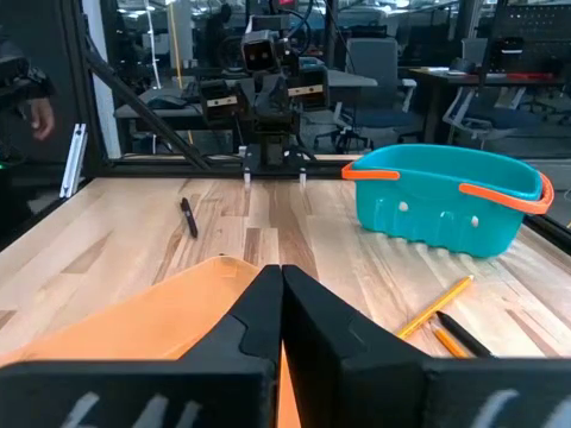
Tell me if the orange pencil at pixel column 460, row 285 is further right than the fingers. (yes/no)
yes

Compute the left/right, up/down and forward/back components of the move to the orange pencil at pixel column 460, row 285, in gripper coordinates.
right by 21.7 centimeters, then down by 15.8 centimeters, then forward by 26.0 centimeters

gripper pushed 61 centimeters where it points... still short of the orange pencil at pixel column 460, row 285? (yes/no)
no

